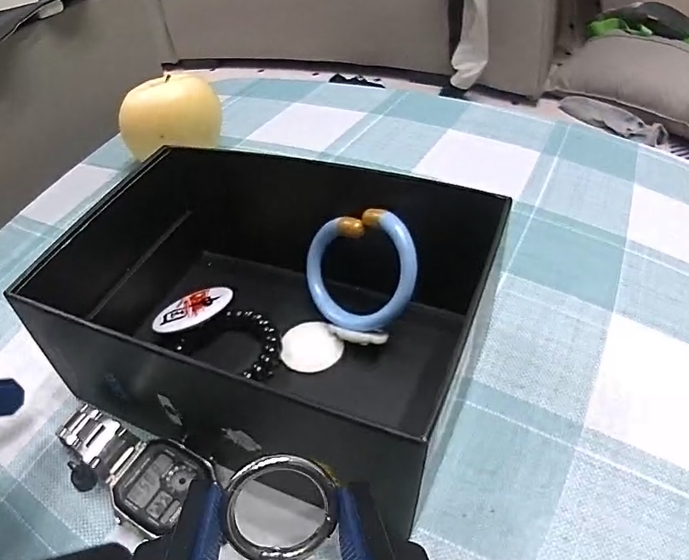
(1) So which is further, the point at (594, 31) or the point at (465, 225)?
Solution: point at (594, 31)
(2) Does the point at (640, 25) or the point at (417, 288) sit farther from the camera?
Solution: point at (640, 25)
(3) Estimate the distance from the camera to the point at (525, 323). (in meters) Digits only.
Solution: 0.249
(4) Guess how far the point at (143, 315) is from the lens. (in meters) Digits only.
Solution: 0.261
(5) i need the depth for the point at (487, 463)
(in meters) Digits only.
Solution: 0.195
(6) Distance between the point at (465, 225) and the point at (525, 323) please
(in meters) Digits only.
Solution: 0.067
